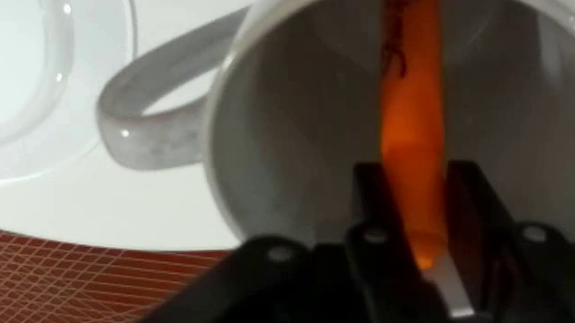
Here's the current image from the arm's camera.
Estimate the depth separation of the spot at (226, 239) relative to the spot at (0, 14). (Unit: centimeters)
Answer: 6.3
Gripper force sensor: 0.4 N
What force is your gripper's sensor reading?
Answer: My gripper's force sensor reads 0.4 N.
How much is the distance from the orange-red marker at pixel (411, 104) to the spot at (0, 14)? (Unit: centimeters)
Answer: 17.7
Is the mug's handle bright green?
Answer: No, it's white or grey
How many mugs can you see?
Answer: One
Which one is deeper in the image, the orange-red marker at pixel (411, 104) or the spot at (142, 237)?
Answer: spot at (142, 237)
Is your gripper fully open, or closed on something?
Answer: Closed on something
